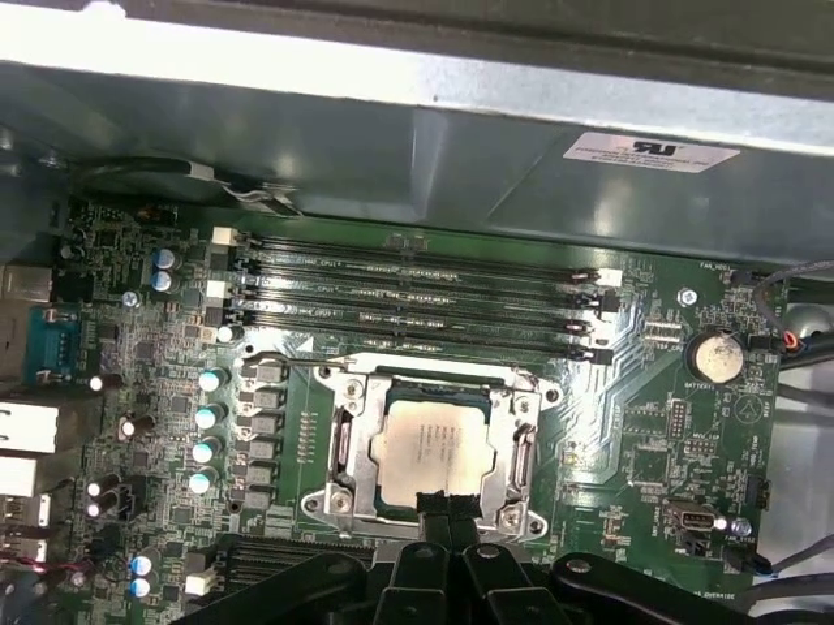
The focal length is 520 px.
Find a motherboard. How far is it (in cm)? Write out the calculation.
Pixel: (302, 374)
Opposite edges: (103, 413), (769, 445)
Apparent size = √((769 − 103)² + (445 − 413)²) = 667 px
Physical size ≈ 28.5 cm
Distance from the camera = focal length × physical size / apparent size = 520 × 28.5 / 667 = 22.2 cm
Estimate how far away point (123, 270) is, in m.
0.214
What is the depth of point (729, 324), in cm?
21.9
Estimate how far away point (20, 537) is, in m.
0.201
